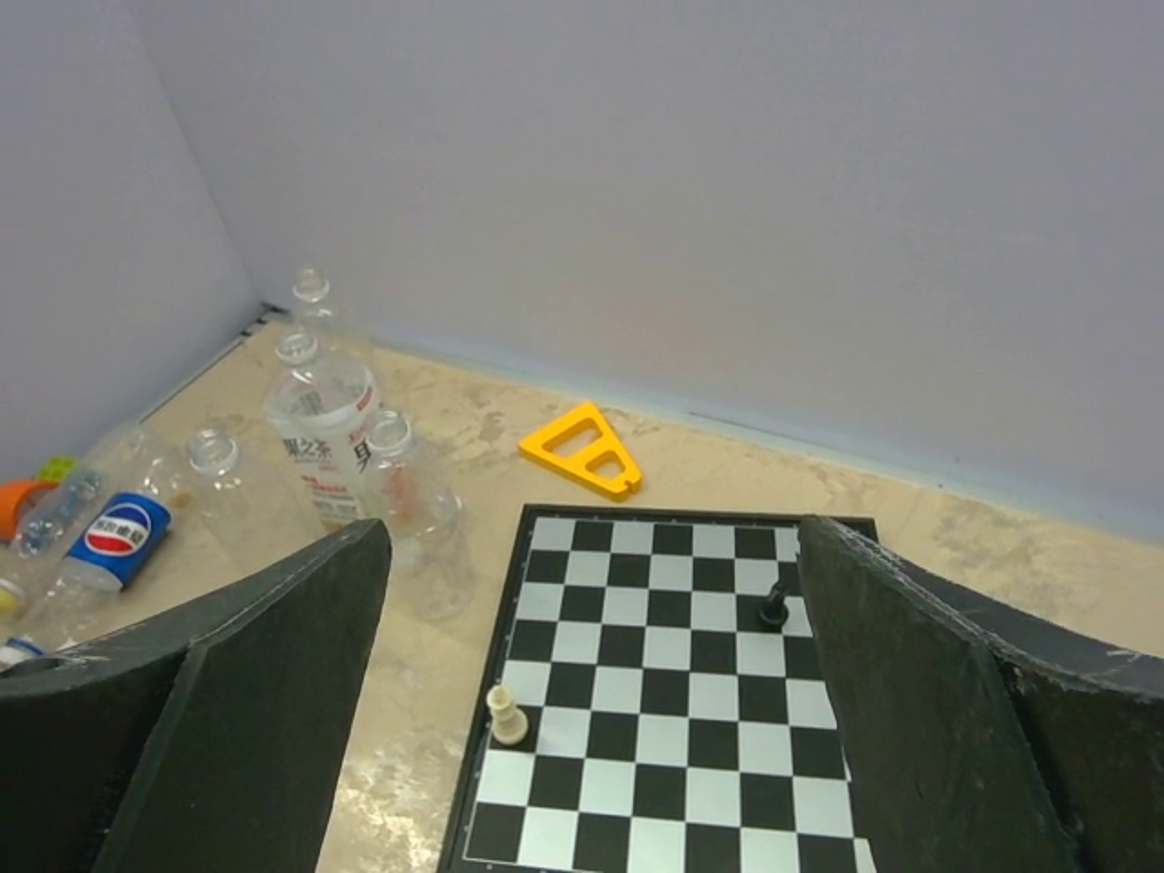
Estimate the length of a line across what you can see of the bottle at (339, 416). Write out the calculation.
Physical size ≈ 8.7 cm
Endpoints: (284, 446), (379, 396)
Apparent size = √((379 − 284)² + (446 − 396)²) = 107 px
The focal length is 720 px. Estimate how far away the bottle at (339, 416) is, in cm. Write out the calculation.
Depth = focal length × physical size ÷ apparent size = 720 × 8.7 ÷ 107 = 58.5 cm
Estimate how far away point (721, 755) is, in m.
0.495
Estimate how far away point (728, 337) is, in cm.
70.3
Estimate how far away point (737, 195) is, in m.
0.602
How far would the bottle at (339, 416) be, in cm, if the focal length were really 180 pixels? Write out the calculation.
Depth = focal length × physical size ÷ apparent size = 180 × 8.7 ÷ 107 = 14.6 cm
